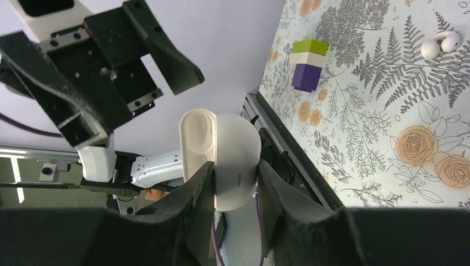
Prompt: If the earbud at (451, 42) were slid sideways to the nearer side edge of the photo, which edge would it reach, right or left?
Response: right

Prompt: If someone named the wrong side of the earbud at (451, 42) for the green-white-purple block at (306, 78) from the camera's view, which side would the error say: right or left?
Response: right

Prompt: Which way should the green-white-purple block at (306, 78) slide to get closer to the centre of the photo, left or right?
Response: left

Prompt: A robot ignoring depth compares the image sizes of the green-white-purple block at (306, 78) and the earbud at (451, 42). Would it overestimate or underestimate the true size of the green-white-purple block at (306, 78) relative to the earbud at (451, 42)?
Response: underestimate

